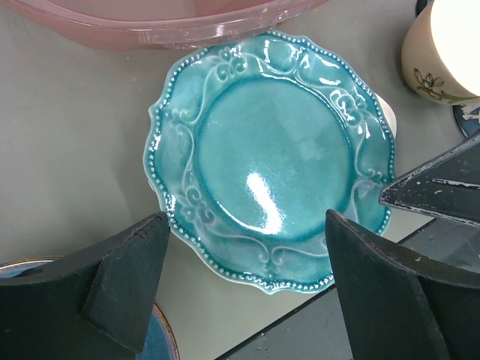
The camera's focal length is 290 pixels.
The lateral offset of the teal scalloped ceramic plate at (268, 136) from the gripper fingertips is 2 centimeters right.
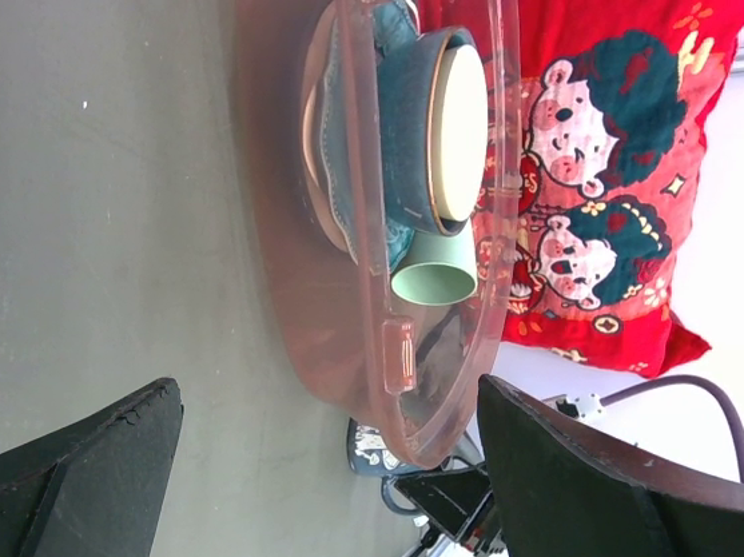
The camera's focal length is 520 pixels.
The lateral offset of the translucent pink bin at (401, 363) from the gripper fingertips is 4 centimeters right.
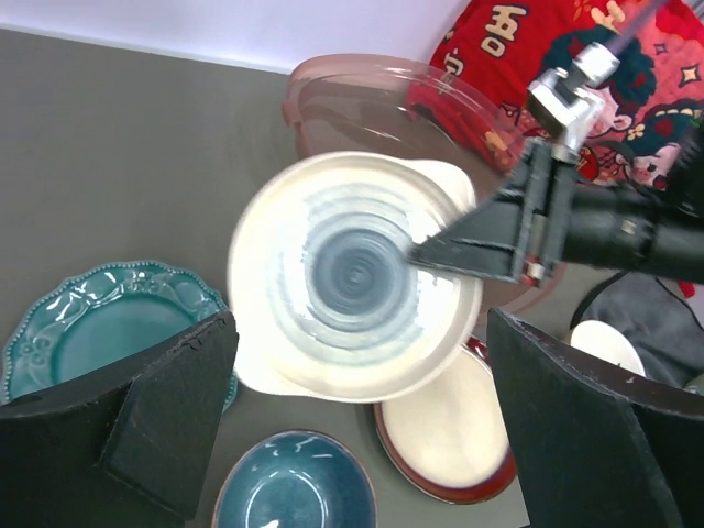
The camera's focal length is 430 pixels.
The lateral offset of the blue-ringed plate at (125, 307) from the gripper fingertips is 24 centimeters left.
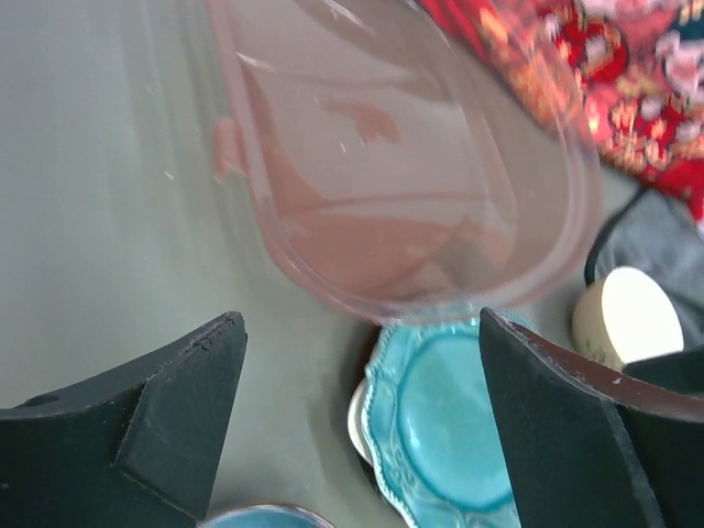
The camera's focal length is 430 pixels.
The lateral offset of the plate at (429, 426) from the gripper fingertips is 5 centimeters right.
